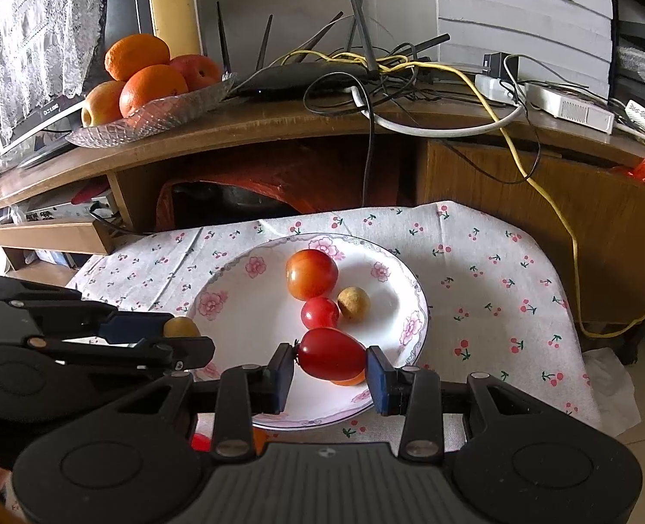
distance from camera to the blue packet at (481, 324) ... Not in the image
viewer distance to the oval red tomato at (331, 353) ... 0.137 m
depth reading for the small red tomato at (320, 313) ... 0.234 m
point-to-point distance the tan round fruit at (180, 326)–the point at (359, 113) ... 0.242 m
3D distance between the point at (169, 245) and the point at (273, 229) ... 0.142 m
